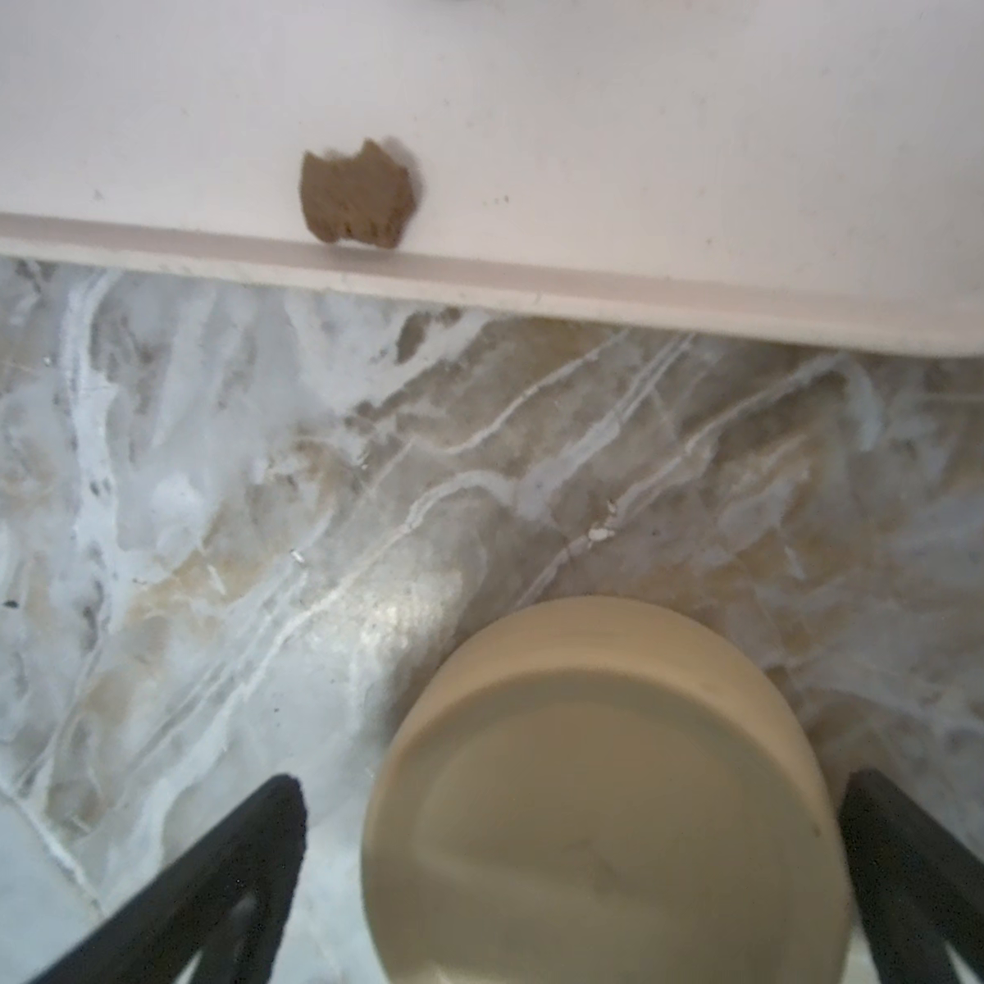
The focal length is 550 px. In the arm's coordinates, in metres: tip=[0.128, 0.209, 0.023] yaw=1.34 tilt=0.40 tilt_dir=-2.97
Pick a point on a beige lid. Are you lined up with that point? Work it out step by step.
Beige lid: at (610, 853)
Spot straight below the gripper: (578, 802)
Offset right in the image ≈ 0.006 m
Offset up in the image ≈ -0.004 m
Image right, in the arm's axes = (cos(yaw), sin(yaw)) = (cos(1.34), sin(1.34)) = (0.229, 0.973)
Image up, in the arm's axes = (-sin(yaw), cos(yaw)) = (-0.973, 0.229)
Move = offset right × image right + offset up × image up = 0.006 × (0.229, 0.973) + (-0.004) × (-0.973, 0.229) = (0.005, 0.005) m
New position = tip + move = (0.128, 0.209) + (0.005, 0.005) = (0.133, 0.214) m
Distance to move = √(0.005² + 0.005²) = 0.007 m
Lined up (within 0.02 m)? 0.007 < 0.02, so yes
